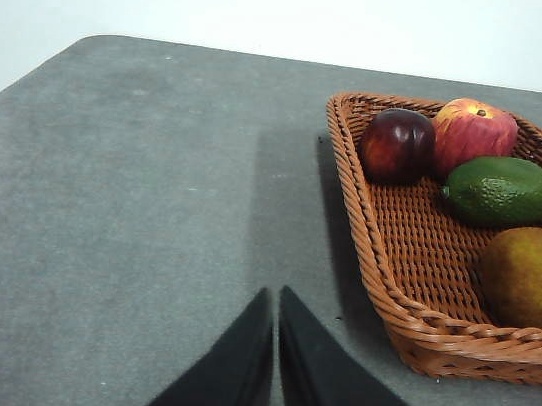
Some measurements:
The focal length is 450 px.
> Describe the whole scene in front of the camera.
A brown woven basket holding several pieces of fruit sits on the right side of a grey surface, partly cut off by the edge of the picture. The rest of the surface is mostly empty, with a pale background beyond it. The dark tips of a gripper reach in from the bottom.
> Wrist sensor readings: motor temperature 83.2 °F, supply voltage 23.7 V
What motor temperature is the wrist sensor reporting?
The motor temperature is 83.2 °F.
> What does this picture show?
It shows a gripper over a grey tabletop with a woven basket of fruit on the right.
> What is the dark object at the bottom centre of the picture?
It is the pair of dark fingers of the gripper.
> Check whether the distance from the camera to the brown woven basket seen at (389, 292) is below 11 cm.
no
